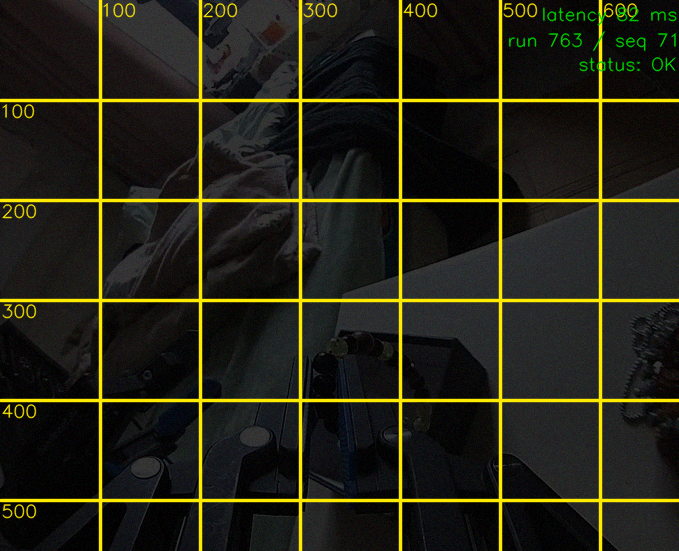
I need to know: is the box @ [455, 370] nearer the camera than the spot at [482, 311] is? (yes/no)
yes

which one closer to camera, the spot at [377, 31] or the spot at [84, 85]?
the spot at [377, 31]

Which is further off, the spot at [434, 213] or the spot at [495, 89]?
the spot at [495, 89]

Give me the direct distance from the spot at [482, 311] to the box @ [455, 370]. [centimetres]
8.4 centimeters

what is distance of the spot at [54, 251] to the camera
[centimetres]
167.2 centimeters

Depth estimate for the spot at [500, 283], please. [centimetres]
26.6 centimeters

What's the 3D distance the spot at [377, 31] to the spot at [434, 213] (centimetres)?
98.9 centimeters

